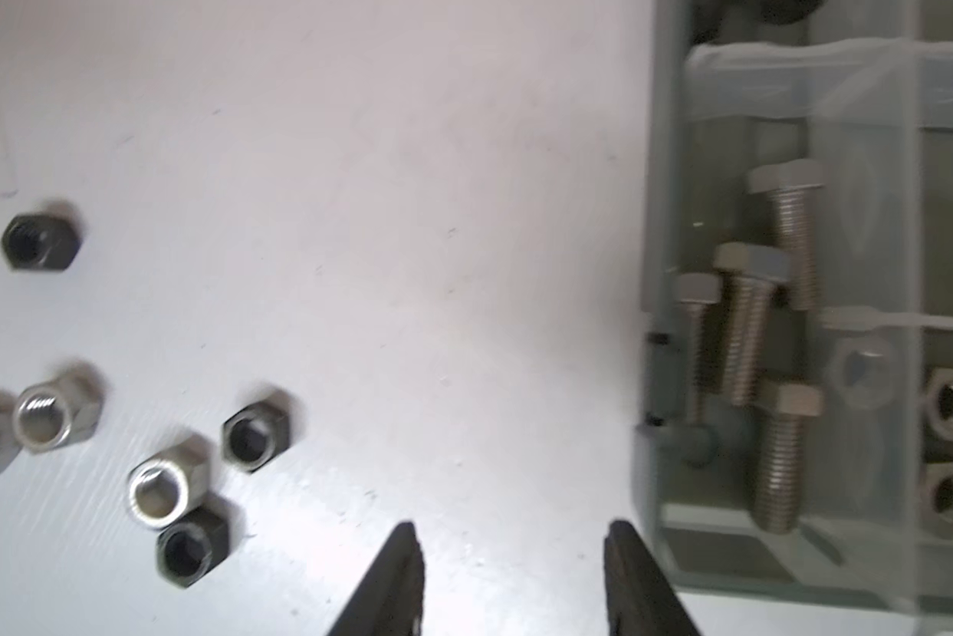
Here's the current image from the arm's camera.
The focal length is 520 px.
Query: Which arrow key, left or right, moves a cursor on this image from the silver screw at (754, 264) toward the dark nut at (192, 545)?
Result: left
Query: Once the picture is rotated 180 degrees, which would have the larger top-origin y pixel value, the dark nut at (192, 545) or the silver screw at (754, 264)?
Result: the silver screw
Query: Could the gripper sweep through the whole right half of the photo and hit the silver screw at (754, 264)?
Result: yes
Query: Suppose a robot drags the dark nut at (192, 545) a little to the right. Relative to the image, is that away from the centre or toward the centre?
Result: toward the centre
Query: If a waterline drawn on the image rose steadily from its bottom edge, which of the silver screw at (754, 264) or the dark nut at (192, 545) would it reach last?
Result: the silver screw
